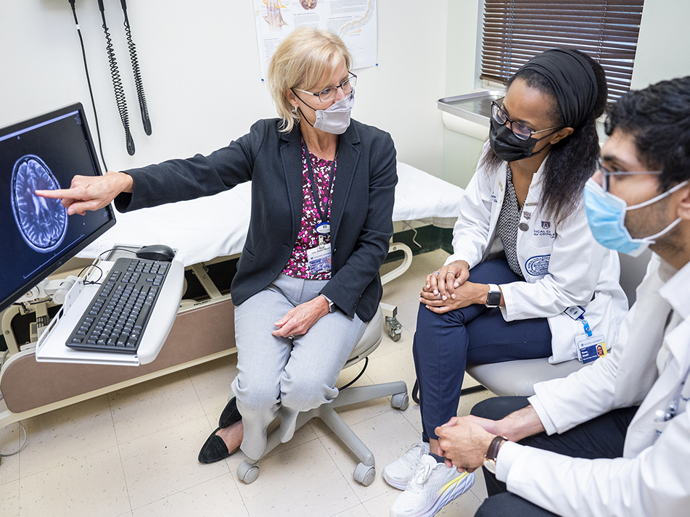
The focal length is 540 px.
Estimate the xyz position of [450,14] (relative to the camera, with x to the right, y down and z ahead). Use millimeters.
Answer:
(552, -1274, 2822)

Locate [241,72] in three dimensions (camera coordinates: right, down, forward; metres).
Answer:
(-0.48, -0.86, 2.48)

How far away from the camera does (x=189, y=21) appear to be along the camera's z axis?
2.30 m

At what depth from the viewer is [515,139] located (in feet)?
4.70

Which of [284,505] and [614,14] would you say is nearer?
[284,505]

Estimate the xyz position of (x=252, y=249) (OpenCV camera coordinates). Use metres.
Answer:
(-0.31, -0.03, 1.76)

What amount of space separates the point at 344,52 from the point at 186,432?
143 centimetres

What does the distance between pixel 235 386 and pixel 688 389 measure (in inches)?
45.1

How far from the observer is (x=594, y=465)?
3.28 ft

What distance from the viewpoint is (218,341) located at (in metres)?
2.14

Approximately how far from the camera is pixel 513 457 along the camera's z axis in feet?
3.54

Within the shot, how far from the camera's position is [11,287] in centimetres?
115

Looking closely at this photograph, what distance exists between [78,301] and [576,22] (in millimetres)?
2078

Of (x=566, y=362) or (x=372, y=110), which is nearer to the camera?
(x=566, y=362)

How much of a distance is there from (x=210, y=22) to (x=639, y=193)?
6.56ft

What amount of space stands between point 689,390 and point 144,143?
87.0 inches

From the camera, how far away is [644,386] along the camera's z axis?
3.84 feet

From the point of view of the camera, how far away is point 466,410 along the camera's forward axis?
79.7 inches

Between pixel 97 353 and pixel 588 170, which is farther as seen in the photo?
pixel 588 170

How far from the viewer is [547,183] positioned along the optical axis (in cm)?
147

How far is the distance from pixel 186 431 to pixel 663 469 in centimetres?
157

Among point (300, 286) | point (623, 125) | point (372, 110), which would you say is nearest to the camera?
point (623, 125)

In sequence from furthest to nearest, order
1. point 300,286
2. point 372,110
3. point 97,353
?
point 372,110 > point 300,286 > point 97,353
